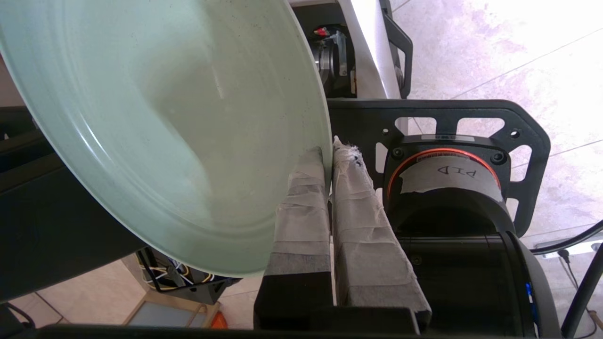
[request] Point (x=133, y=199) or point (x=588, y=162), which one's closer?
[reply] point (x=133, y=199)
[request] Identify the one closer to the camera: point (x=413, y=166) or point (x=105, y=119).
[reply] point (x=105, y=119)
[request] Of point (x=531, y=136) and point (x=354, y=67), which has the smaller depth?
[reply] point (x=531, y=136)
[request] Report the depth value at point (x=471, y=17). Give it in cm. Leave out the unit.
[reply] 84
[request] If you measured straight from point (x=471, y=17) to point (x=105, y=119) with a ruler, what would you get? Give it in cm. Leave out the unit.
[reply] 96
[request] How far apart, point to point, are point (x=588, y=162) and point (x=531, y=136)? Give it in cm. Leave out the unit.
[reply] 102
